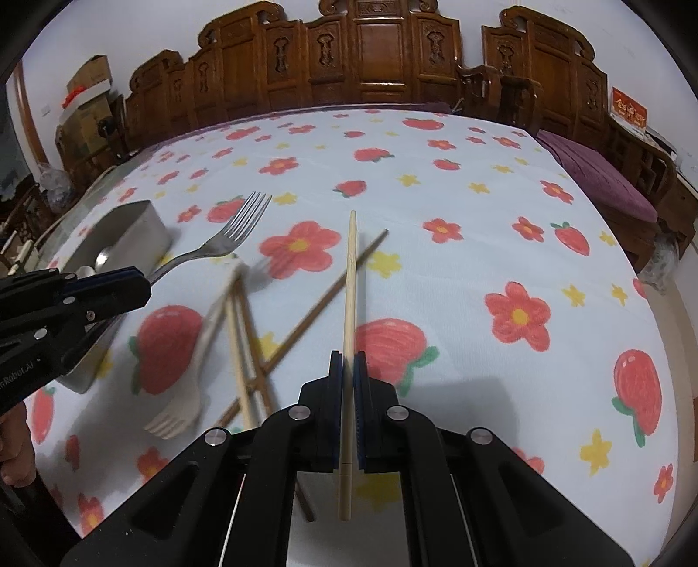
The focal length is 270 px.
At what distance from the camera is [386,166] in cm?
29.9

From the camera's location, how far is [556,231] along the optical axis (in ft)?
0.693

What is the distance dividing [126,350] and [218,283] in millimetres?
106

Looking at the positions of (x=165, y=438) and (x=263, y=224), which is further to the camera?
(x=263, y=224)

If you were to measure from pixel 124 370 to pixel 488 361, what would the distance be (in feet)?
0.879

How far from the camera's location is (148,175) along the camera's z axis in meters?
0.441

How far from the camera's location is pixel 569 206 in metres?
0.240

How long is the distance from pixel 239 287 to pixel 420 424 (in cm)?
17.0

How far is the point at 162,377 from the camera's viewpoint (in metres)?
0.153

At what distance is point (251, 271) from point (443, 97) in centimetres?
115.8

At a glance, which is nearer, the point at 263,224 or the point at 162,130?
the point at 263,224

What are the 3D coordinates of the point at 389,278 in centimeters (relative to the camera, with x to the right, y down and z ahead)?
(3.0, -1.1, 19.0)

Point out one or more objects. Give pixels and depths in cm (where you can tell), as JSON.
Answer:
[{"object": "white plastic fork", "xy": [183, 401], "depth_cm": 14.1}, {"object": "pale wooden chopstick", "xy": [350, 279]}, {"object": "purple cushion", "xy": [611, 179]}, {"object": "metal fork", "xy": [227, 242], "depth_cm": 15.7}, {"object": "metal tray", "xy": [131, 231], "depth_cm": 18.7}]

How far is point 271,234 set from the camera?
23.4 centimetres

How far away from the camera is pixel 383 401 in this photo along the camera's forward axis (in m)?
0.088

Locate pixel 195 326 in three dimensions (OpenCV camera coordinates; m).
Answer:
(-0.114, 0.025, 0.178)

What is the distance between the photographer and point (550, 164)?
31.6 cm

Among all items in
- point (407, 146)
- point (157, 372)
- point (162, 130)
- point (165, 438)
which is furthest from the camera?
point (162, 130)
